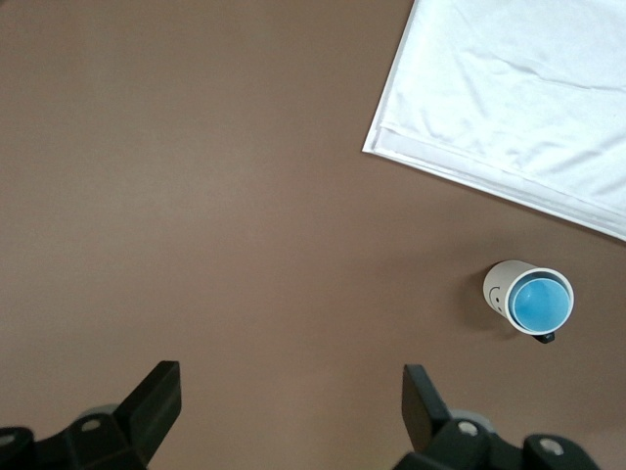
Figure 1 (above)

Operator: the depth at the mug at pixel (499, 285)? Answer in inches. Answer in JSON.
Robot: {"value_in": 21.8}
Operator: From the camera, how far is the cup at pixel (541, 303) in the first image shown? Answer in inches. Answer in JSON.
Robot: {"value_in": 20.9}
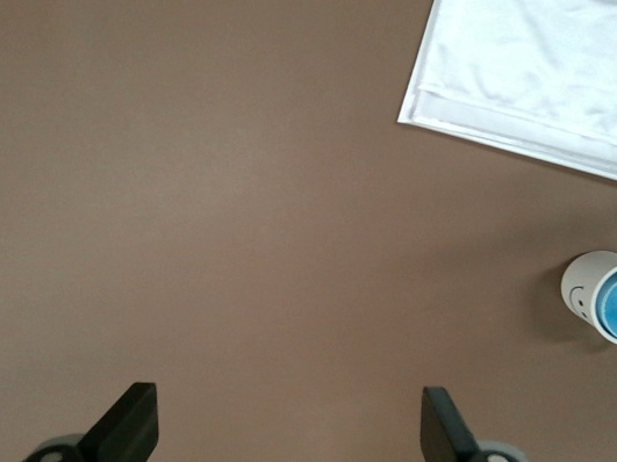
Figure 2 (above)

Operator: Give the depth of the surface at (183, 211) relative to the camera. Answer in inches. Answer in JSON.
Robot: {"value_in": 23.3}
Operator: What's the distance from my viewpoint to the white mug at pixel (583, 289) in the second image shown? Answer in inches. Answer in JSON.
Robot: {"value_in": 19.5}
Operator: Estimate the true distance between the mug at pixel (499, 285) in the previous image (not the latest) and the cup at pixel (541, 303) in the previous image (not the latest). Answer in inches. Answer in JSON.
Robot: {"value_in": 2.3}
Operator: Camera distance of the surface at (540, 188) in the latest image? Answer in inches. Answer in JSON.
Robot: {"value_in": 21.2}
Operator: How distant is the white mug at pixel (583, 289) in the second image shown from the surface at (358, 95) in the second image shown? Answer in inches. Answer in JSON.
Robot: {"value_in": 13.5}
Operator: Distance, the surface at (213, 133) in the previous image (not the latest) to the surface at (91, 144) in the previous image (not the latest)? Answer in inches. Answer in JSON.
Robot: {"value_in": 7.6}
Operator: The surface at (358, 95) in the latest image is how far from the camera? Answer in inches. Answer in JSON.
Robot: {"value_in": 21.6}
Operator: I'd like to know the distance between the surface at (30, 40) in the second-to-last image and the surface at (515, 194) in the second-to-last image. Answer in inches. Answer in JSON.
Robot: {"value_in": 30.4}
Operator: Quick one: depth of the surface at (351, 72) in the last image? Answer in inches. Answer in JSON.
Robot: {"value_in": 21.5}
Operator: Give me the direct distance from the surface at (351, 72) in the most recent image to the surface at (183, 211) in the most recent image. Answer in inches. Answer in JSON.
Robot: {"value_in": 10.9}
